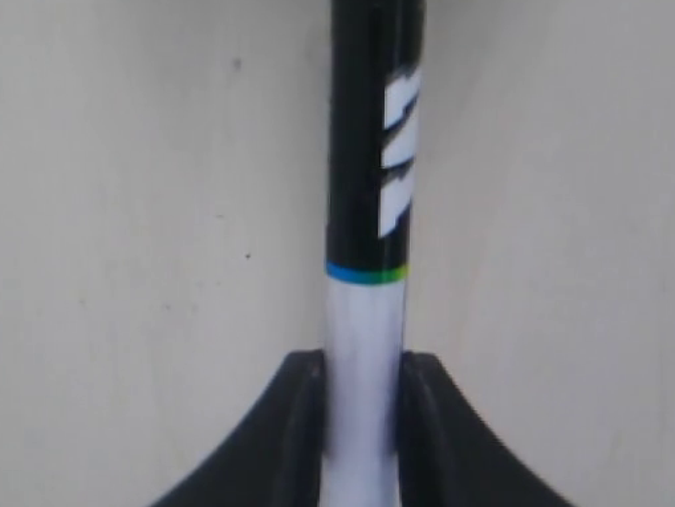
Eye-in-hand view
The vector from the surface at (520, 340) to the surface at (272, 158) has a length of 3.0 inches.
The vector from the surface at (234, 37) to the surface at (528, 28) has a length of 2.4 inches.
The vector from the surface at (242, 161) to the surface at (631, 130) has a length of 3.4 inches.
